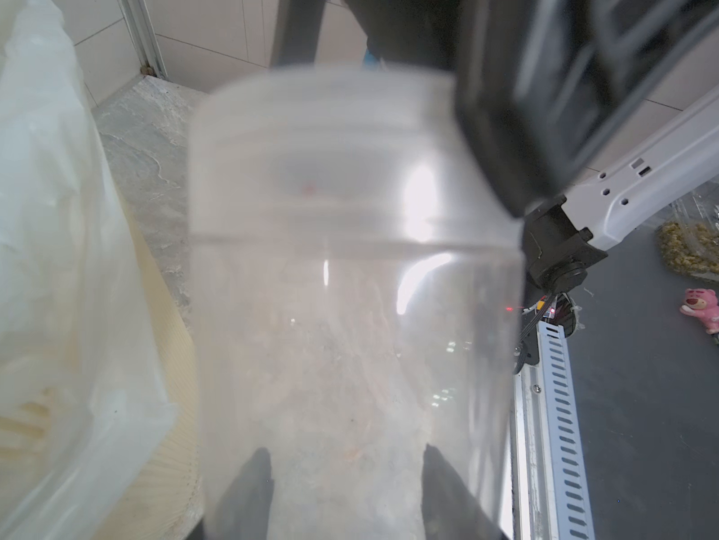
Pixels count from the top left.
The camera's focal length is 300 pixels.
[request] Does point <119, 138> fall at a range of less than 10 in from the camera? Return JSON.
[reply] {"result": false}
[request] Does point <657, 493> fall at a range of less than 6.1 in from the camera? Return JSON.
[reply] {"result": false}
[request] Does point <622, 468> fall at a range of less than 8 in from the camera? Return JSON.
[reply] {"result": false}
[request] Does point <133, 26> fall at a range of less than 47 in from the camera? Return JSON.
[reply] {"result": true}
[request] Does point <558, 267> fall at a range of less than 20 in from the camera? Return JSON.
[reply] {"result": true}
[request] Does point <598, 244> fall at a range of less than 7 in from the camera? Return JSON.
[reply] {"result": false}
